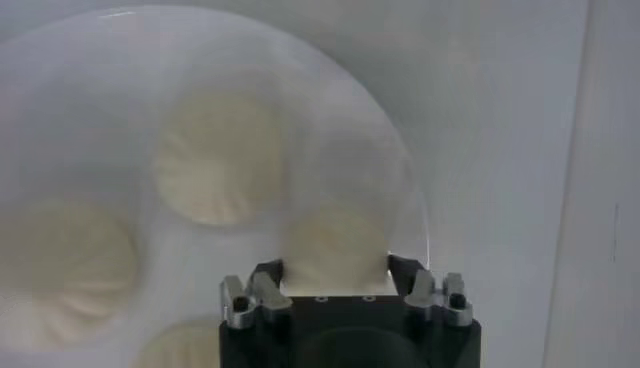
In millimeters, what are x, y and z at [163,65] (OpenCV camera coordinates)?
(-94, -73, 193)

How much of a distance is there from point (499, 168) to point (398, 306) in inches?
7.41

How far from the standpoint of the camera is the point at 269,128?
0.726 feet

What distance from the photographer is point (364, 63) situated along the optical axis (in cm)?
24.6

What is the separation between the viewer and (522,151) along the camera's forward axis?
29.2 centimetres

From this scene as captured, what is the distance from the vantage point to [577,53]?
303 millimetres

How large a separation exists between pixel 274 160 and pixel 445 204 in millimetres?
146

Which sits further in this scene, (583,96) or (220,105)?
(583,96)

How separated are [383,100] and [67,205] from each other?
220 millimetres

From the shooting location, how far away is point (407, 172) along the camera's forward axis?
0.769 ft

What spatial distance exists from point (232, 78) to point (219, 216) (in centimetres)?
8.9

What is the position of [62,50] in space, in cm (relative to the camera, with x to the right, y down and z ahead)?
(-13.8, -7.4, 17.4)

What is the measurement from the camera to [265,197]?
0.226 m

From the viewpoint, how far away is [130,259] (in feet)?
0.671

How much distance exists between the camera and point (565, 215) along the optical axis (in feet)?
1.013

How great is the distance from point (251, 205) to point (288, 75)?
8.9 centimetres

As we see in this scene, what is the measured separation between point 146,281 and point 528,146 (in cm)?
32.4

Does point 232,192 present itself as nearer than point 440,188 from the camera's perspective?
Yes

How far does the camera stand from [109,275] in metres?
0.201

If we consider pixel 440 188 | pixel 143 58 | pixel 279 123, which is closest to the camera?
pixel 143 58

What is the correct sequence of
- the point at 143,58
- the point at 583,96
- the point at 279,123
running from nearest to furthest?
the point at 143,58 → the point at 279,123 → the point at 583,96

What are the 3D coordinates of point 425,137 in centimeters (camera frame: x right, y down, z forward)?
(8.3, -4.2, 26.4)

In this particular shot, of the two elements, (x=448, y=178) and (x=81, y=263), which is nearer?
(x=81, y=263)
